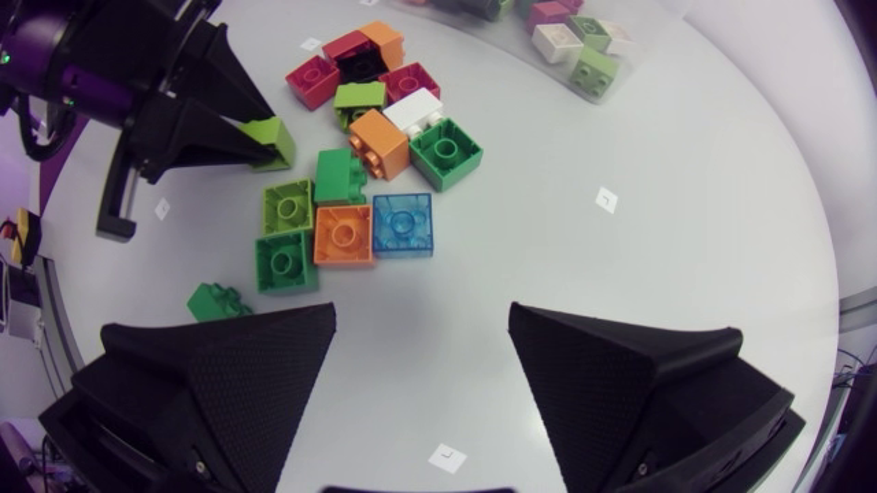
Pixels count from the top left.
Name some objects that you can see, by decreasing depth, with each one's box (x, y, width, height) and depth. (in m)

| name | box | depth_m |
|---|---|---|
| red toy brick | [286, 56, 55, 55] | 0.198 |
| orange toy brick | [359, 21, 45, 50] | 0.195 |
| red toy brick | [323, 30, 52, 34] | 0.194 |
| red toy brick | [378, 63, 62, 41] | 0.192 |
| white toy brick | [532, 23, 52, 41] | 0.187 |
| green toy brick | [410, 118, 74, 74] | 0.186 |
| green toy brick | [334, 82, 52, 49] | 0.177 |
| green toy brick | [262, 179, 52, 57] | 0.174 |
| white toy brick | [384, 88, 60, 52] | 0.173 |
| orange toy brick | [314, 205, 60, 62] | 0.169 |
| clear plastic container | [392, 0, 301, 104] | 0.168 |
| orange toy brick | [349, 110, 61, 71] | 0.167 |
| red toy brick | [526, 1, 48, 35] | 0.166 |
| green toy brick | [255, 231, 63, 62] | 0.165 |
| blue transparent toy brick | [373, 193, 60, 66] | 0.165 |
| green toy brick | [314, 148, 53, 57] | 0.162 |
| green toy brick | [566, 15, 45, 37] | 0.157 |
| green toy brick | [186, 283, 66, 39] | 0.141 |

